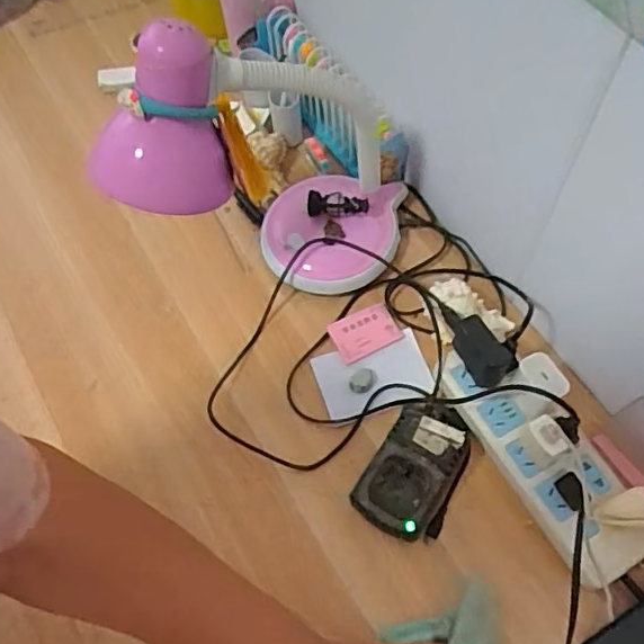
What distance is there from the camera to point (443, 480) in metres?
0.52

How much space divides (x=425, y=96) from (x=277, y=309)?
1.414 ft

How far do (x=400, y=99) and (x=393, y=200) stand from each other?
318 millimetres

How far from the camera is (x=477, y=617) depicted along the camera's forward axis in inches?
19.16

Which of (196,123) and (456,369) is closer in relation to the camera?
(196,123)

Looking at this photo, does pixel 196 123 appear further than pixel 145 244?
No

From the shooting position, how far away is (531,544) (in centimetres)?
53.5

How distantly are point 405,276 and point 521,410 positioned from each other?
182 millimetres

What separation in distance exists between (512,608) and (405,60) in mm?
682

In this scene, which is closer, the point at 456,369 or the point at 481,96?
the point at 456,369

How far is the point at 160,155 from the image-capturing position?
0.50 metres

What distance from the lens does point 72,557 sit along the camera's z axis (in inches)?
14.06

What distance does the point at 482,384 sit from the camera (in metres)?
0.55

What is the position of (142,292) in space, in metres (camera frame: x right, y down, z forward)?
(-0.186, -0.031, 0.676)

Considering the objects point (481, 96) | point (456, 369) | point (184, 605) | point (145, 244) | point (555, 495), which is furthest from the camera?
point (481, 96)

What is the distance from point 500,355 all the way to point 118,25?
67.5cm

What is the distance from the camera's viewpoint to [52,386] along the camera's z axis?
0.63m

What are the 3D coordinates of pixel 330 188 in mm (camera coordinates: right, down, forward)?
(9, -138, 659)

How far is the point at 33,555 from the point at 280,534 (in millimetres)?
247

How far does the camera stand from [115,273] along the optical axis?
0.69 m

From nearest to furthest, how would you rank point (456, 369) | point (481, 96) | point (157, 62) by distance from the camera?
point (157, 62)
point (456, 369)
point (481, 96)

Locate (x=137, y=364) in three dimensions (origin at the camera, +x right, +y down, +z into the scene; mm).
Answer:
(-178, 41, 630)

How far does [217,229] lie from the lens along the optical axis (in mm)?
707
